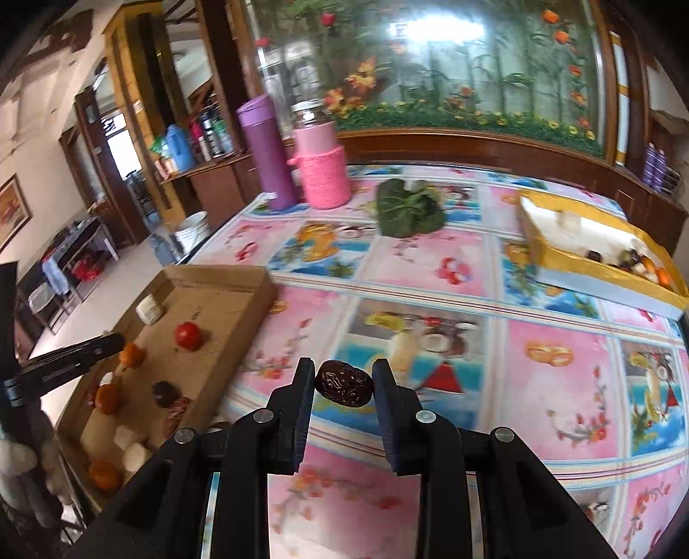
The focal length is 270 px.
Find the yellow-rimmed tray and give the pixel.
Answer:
(603, 275)

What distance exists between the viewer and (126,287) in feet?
6.762

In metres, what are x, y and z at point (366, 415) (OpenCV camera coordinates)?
(0.019, 0.088, 0.181)

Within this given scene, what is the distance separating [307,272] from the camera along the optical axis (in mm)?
315

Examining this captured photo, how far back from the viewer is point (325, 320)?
25.6cm

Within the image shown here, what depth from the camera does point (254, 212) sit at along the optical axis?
0.486 metres

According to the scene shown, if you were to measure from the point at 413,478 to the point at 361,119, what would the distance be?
1371mm

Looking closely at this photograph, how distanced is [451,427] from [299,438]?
0.049m

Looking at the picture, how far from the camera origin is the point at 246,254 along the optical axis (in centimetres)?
38.0

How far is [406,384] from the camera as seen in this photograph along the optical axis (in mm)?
194

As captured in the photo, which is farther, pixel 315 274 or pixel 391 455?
pixel 315 274

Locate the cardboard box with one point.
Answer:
(241,297)

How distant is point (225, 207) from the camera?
152.4 cm

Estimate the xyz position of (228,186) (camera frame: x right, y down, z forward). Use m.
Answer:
(-0.670, -0.660, 1.381)

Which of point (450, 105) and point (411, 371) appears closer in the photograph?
point (411, 371)

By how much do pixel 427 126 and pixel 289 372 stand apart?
48.92 inches

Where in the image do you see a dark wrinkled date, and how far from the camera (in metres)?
(343, 383), 0.112 metres

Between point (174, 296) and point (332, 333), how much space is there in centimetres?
25.7

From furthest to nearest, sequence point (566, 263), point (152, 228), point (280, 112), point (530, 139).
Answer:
point (152, 228), point (280, 112), point (530, 139), point (566, 263)

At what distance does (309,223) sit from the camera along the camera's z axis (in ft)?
1.344
